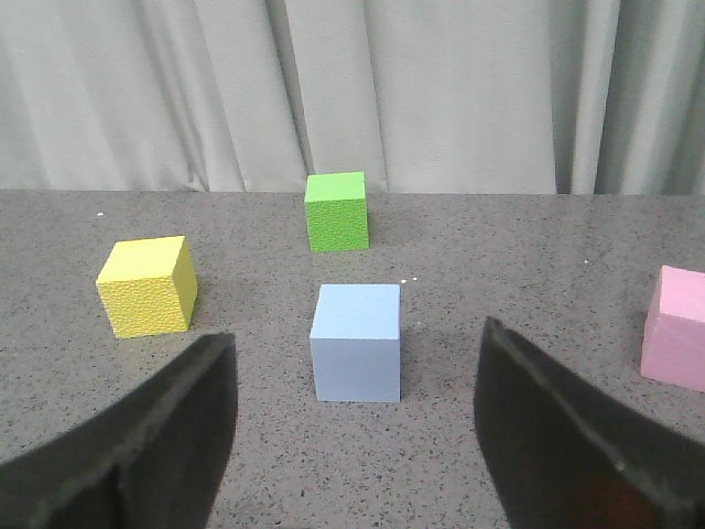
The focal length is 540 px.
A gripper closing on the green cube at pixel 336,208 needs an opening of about 0.061 meters.
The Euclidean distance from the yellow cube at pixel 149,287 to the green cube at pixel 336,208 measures 0.187 meters.
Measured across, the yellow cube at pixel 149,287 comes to 0.087 meters.
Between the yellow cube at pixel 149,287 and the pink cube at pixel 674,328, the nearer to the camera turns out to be the pink cube.
